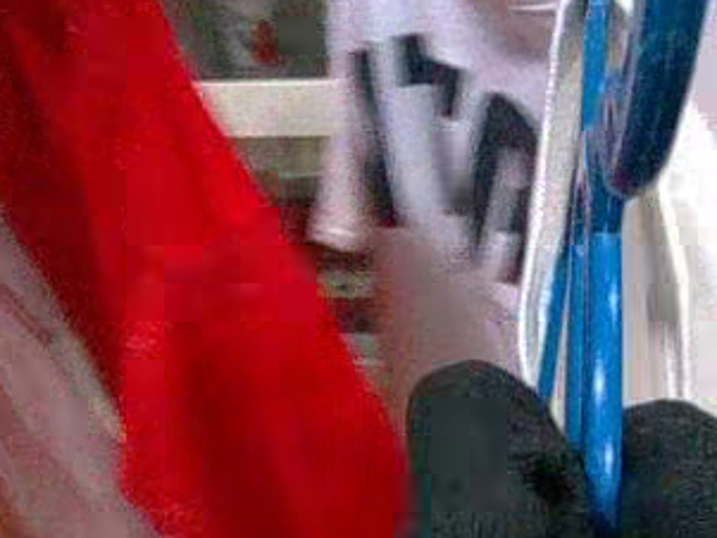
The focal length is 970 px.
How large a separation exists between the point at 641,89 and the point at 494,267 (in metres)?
0.413

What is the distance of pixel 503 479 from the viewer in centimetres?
7.1

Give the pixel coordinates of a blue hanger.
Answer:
(634, 148)

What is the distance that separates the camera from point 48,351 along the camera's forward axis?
537 millimetres

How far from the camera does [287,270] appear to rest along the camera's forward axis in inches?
15.21

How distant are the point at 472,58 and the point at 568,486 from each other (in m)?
0.399

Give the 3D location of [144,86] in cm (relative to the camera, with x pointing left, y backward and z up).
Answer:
(7.5, -36.9, 6.5)

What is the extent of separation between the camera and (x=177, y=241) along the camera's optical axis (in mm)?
383

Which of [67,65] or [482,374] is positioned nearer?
[482,374]

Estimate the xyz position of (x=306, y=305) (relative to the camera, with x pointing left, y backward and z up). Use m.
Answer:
(0.020, -0.392, -0.015)

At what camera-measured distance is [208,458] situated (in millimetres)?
415

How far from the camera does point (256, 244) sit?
1.253 ft

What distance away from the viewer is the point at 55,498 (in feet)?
1.708

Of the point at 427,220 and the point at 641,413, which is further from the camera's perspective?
the point at 427,220

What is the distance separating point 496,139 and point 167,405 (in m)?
0.192

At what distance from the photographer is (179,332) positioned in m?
0.394

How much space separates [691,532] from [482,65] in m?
0.400
